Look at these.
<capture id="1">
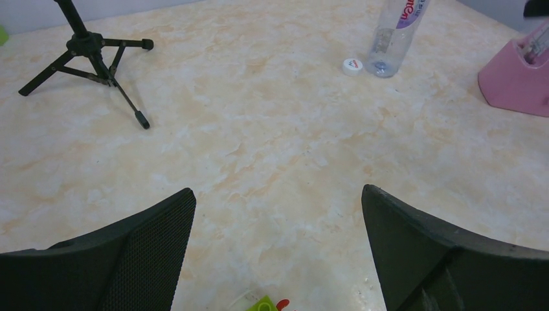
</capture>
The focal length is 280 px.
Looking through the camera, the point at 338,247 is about 27 centimetres away.
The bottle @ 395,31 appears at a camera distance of 39 centimetres.
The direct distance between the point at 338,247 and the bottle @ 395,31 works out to 31 centimetres.
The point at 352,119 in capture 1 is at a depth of 38 centimetres.
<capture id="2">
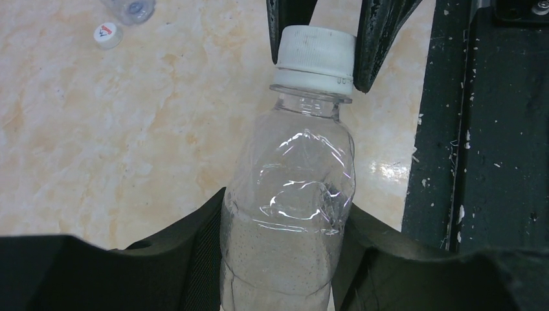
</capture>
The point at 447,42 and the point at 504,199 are 17 centimetres apart.
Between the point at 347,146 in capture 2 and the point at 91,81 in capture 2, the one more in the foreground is the point at 347,146 in capture 2.
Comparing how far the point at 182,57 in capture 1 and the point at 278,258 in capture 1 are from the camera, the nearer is the point at 278,258 in capture 1.
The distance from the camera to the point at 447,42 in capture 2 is 29 centimetres.
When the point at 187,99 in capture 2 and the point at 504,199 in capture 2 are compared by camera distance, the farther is the point at 187,99 in capture 2.
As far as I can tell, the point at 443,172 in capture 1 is 34 centimetres from the camera.
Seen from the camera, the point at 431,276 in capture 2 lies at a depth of 5 centimetres.
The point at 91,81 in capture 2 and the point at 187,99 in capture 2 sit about 14 centimetres from each other.
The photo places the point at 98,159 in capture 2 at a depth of 30 centimetres.
